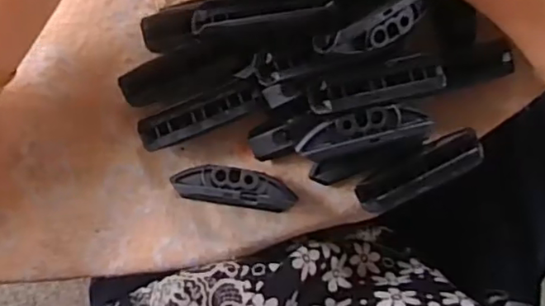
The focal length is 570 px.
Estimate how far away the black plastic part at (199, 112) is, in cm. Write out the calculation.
Edges: (140, 138), (261, 90)
True size ~ 7.6 cm
Apparent size = sqrt((261 - 140)**2 + (138 - 90)**2) = 130 px
Depth = focal length * true size / apparent size = 570 * 7.6 / 130 = 33.3 cm
